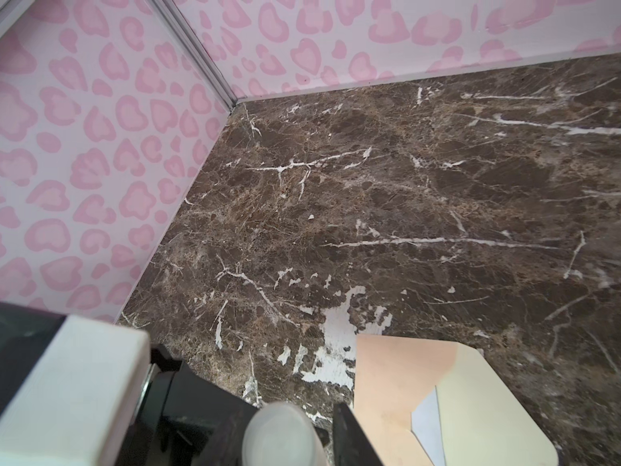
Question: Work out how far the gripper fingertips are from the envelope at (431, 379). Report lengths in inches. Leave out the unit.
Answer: 10.6

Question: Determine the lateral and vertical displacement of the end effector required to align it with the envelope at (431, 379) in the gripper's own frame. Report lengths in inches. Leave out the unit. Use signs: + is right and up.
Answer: (6.3, -6.7)

